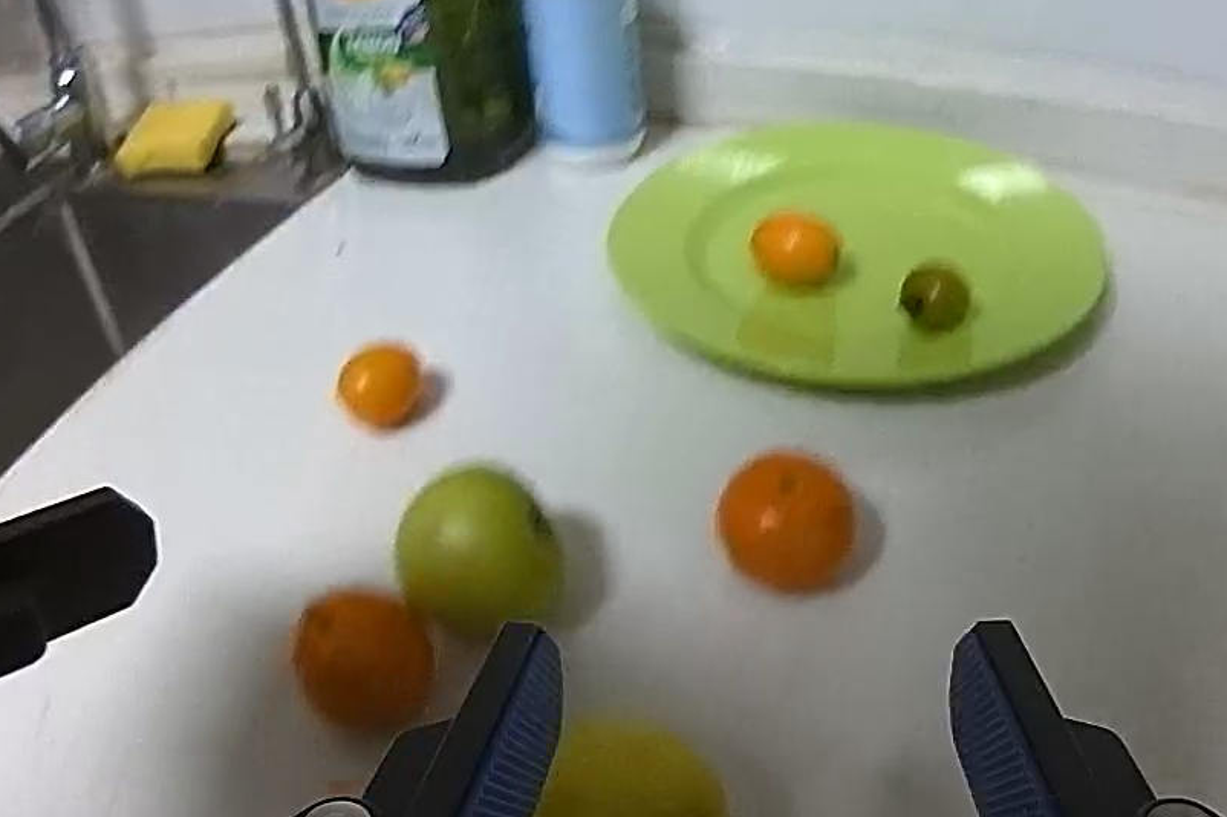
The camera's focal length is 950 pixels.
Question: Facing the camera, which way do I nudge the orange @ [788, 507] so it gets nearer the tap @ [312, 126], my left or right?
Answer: right

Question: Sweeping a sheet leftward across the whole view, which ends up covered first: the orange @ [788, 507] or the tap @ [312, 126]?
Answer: the orange

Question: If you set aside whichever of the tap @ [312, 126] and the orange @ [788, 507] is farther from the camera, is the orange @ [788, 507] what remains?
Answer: yes

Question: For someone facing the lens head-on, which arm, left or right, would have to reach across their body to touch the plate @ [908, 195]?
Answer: right

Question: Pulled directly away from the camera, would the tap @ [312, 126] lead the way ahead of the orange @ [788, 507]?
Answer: yes

